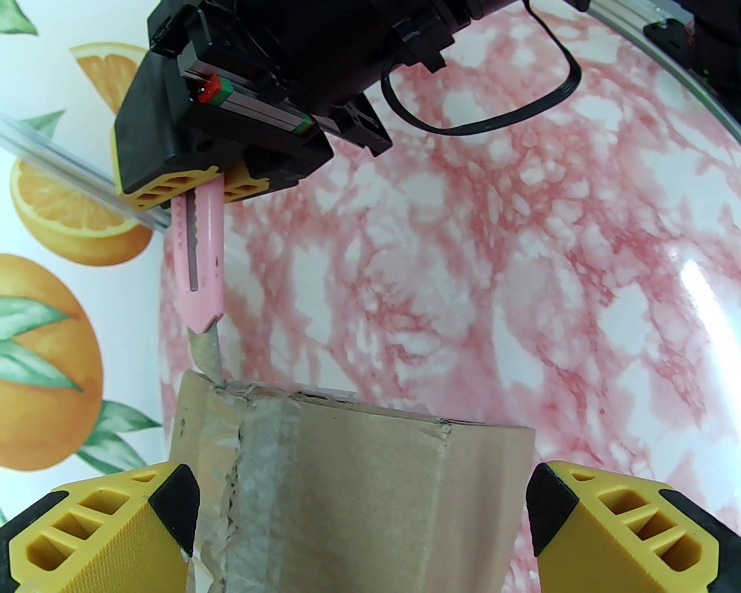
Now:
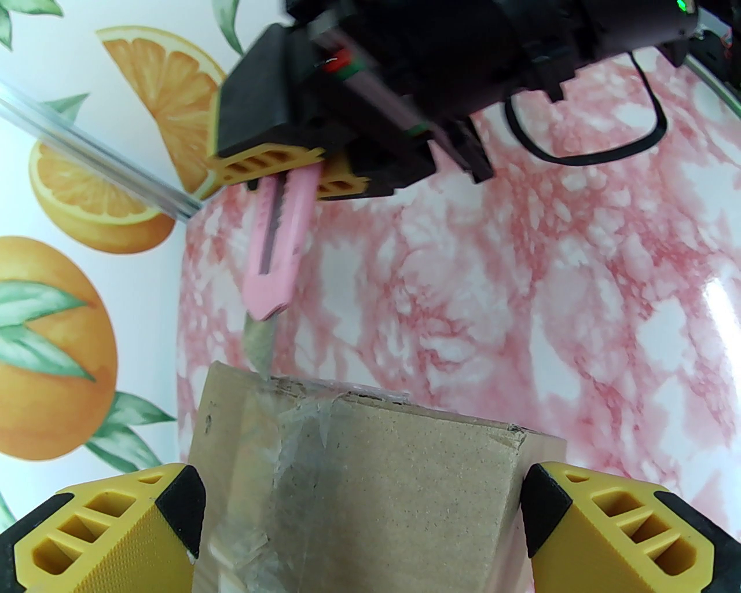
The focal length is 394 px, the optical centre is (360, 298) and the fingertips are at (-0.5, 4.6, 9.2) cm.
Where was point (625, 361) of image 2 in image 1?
[587, 347]
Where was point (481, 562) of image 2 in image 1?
[420, 546]
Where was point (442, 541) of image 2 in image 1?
[382, 526]
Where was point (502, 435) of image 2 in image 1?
[430, 428]
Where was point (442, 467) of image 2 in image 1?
[377, 457]
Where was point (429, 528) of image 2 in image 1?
[370, 514]
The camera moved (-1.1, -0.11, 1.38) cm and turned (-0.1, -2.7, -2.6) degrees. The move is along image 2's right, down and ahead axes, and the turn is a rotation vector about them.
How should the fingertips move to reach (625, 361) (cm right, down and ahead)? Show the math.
Match in image 1: (587, 347)
Lens distortion: too large to triangulate
Depth by eye ≈ 20.3 cm
Right of the camera ≈ 17.0 cm
Down from the camera ≈ 4.0 cm
Offset = (right, down, depth) - fingertips = (17.0, 4.0, 20.3) - (-0.5, 4.6, 9.2) = (17.5, -0.6, 11.1) cm
Would the fingertips close on that exact spot? no
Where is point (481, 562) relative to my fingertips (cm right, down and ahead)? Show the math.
Match in image 1: (420, 546)
Lens distortion: too large to triangulate
Depth by eye ≈ 7.7 cm
Right of the camera ≈ 3.1 cm
Down from the camera ≈ 6.7 cm
Offset = (right, down, depth) - fingertips = (3.1, 6.7, 7.7) - (-0.5, 4.6, 9.2) = (3.6, 2.1, -1.5) cm
Would the fingertips close on that exact spot? maybe
